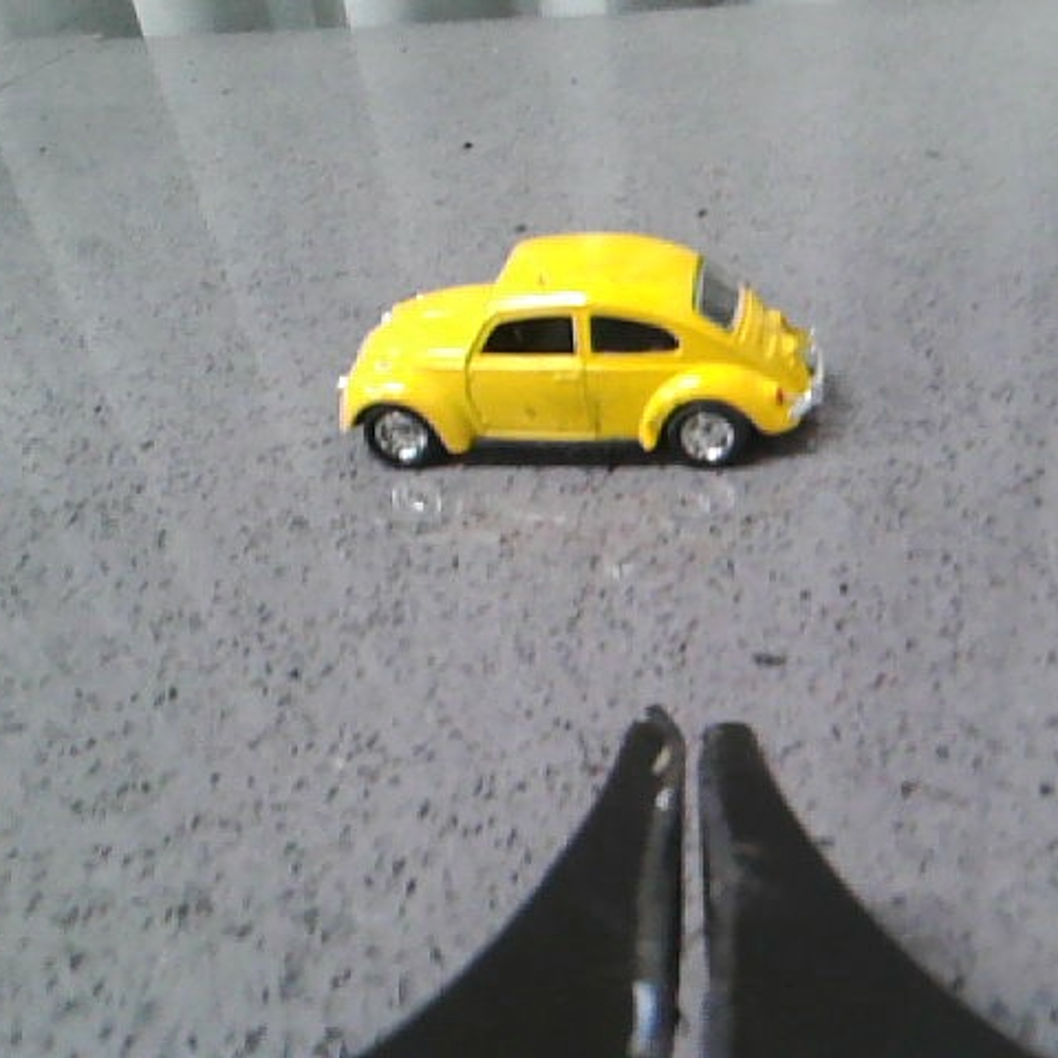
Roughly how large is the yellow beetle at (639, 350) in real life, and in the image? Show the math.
Actual size ~ 10.4 cm
Edge pixels: (360, 350), (816, 350)
Size in pixels = 816 - 360 = 456 px
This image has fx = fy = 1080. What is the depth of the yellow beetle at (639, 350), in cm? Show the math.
Distance = focal length * actual size / size in pixels = 1080 * 10.4 / 456 = 24.6 cm
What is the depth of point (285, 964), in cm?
14.9
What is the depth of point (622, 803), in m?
0.094
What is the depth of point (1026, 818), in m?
0.160
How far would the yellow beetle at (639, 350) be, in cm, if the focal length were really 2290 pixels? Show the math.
Distance = focal length * actual size / size in pixels = 2290 * 10.4 / 456 = 52.2 cm
